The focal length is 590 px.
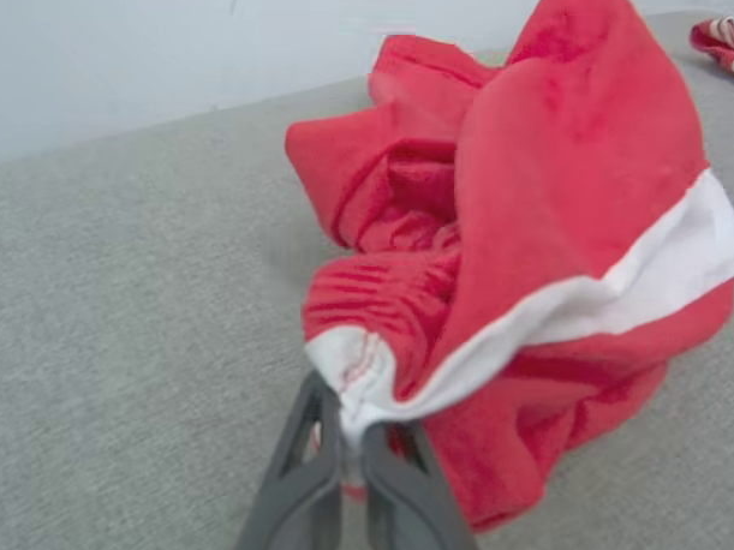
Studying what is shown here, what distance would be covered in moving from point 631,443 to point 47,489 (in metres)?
0.17

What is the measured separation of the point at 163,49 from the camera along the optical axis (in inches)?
19.26

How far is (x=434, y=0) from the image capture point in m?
0.62

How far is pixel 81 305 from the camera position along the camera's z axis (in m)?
0.20

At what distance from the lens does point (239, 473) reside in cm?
15.9

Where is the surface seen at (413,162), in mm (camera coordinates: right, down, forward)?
(14, -35, 183)

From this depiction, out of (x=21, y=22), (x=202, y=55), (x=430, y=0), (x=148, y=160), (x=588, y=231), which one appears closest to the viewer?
(x=588, y=231)

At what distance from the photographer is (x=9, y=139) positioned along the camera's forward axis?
458 millimetres

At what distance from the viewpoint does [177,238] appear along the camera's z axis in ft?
0.77

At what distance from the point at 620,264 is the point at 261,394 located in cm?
10.6

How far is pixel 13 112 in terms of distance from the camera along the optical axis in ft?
1.47

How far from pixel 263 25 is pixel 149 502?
0.47 metres

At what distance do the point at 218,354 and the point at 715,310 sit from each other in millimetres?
143

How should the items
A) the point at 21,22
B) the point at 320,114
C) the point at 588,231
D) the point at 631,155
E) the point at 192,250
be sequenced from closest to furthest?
the point at 588,231
the point at 631,155
the point at 192,250
the point at 320,114
the point at 21,22

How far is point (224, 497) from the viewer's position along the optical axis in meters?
0.15

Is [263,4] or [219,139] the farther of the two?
[263,4]

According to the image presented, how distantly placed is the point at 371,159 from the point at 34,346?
0.13 metres

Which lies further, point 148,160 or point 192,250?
point 148,160

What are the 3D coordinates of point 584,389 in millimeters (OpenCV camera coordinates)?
(50, 27, 138)

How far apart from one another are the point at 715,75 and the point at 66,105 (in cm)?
48.6

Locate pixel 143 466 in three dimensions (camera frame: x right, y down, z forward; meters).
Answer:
(-0.063, 0.053, 0.159)

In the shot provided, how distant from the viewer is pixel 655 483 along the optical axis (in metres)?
0.17

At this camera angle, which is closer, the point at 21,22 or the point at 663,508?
the point at 663,508
